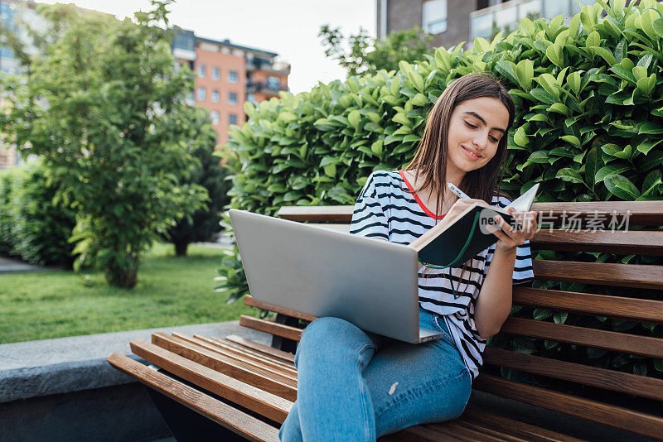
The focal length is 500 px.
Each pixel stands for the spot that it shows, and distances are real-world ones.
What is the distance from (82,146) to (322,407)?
18.6ft

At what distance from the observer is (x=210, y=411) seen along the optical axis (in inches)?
67.4

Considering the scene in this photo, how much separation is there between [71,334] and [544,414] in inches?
130

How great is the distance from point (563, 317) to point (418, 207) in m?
0.73

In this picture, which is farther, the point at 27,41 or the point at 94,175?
the point at 27,41

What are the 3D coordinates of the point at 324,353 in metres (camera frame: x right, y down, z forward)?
(-0.02, 0.36, 1.34)

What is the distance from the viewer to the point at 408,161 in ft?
8.45

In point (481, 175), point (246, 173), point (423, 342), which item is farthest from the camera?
point (246, 173)

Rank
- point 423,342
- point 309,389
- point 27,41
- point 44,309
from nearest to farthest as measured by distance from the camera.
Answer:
1. point 309,389
2. point 423,342
3. point 44,309
4. point 27,41

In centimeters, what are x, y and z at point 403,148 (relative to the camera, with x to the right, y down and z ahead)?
(36, -37, 252)

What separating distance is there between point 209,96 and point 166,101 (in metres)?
51.5

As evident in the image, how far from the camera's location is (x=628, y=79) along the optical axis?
1.73 meters

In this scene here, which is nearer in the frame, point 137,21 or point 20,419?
point 20,419

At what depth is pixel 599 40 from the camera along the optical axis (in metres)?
1.86

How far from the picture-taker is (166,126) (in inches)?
247

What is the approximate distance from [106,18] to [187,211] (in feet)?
8.80

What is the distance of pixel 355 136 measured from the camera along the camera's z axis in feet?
9.13

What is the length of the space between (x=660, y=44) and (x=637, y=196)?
526mm

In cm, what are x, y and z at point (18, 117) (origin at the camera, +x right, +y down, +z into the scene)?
(-355, -117, 567)

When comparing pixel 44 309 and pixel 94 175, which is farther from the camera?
pixel 94 175

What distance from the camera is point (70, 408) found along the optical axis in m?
2.55

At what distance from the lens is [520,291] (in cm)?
177

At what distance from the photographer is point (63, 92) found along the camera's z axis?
5965 millimetres
